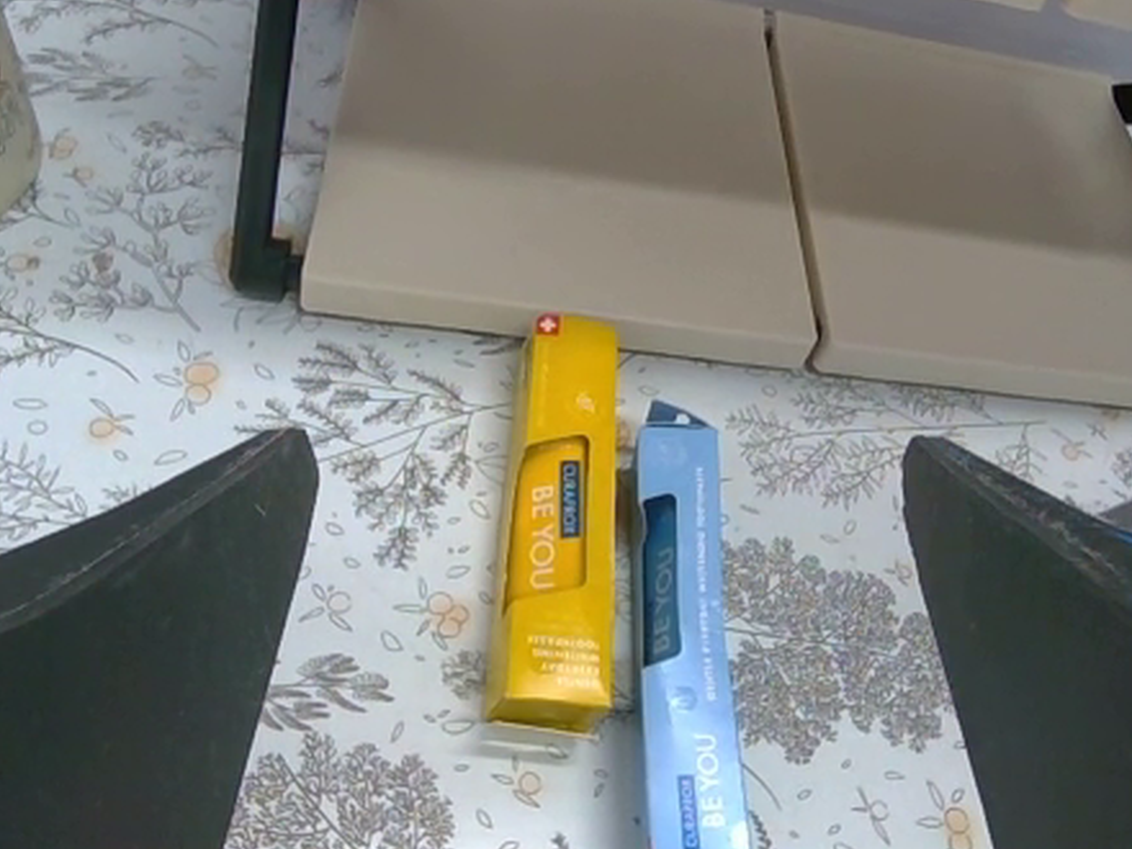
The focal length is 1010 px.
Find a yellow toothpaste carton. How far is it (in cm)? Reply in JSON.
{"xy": [551, 621], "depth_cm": 34.9}
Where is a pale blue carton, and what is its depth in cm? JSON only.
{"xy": [690, 724], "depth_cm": 33.6}
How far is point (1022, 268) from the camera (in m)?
0.522
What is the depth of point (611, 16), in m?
0.562
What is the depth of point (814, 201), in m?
0.514
